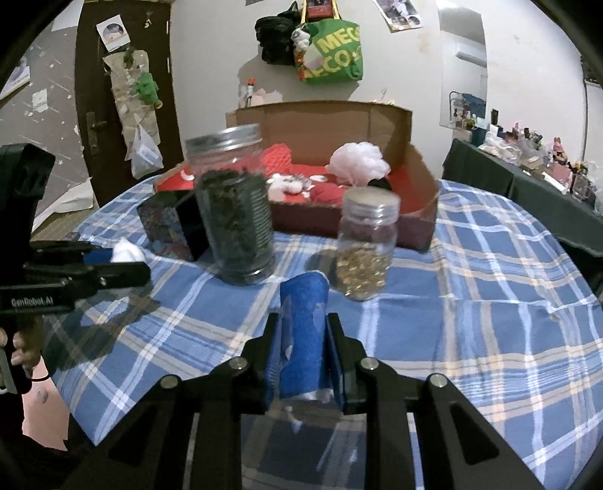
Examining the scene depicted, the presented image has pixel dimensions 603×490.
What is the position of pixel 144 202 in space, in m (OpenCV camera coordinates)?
(-0.169, -0.064, 0.202)

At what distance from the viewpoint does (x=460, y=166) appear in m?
0.875

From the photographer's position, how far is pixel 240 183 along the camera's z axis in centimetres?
14.4

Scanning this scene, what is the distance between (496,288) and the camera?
0.551ft

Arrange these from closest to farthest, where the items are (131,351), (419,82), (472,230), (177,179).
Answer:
1. (131,351)
2. (472,230)
3. (177,179)
4. (419,82)

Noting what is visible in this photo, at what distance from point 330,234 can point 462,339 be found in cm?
15.9

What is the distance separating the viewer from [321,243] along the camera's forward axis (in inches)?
9.10

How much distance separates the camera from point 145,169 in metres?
1.045

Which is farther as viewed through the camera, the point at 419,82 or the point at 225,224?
the point at 419,82

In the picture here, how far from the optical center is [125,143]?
3.005ft

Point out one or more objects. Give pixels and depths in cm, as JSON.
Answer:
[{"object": "blue cloth roll", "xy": [303, 332], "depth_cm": 10.7}]

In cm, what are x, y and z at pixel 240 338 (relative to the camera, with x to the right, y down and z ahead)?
(-4.3, 5.4, 15.3)

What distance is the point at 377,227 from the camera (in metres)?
0.141

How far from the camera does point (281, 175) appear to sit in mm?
337

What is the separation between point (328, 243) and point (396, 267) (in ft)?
0.232

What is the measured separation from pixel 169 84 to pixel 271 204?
1.714 m

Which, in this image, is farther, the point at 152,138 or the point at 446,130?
the point at 152,138

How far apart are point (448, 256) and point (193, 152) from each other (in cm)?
24.7
